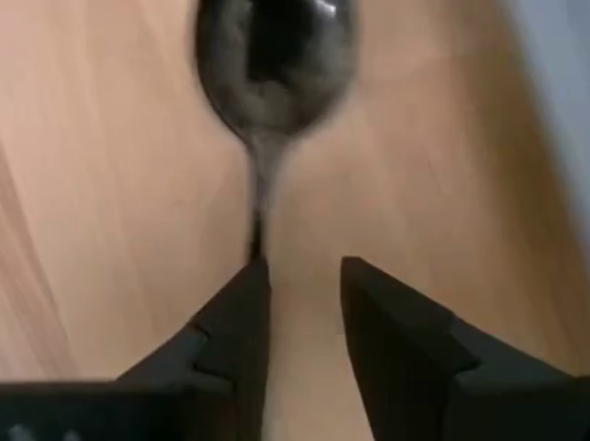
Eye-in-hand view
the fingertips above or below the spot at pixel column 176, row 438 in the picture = above
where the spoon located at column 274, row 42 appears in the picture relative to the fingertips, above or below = above
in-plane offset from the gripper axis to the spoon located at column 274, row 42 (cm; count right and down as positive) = (-0.8, -5.1)
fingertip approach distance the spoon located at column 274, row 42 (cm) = 2.0
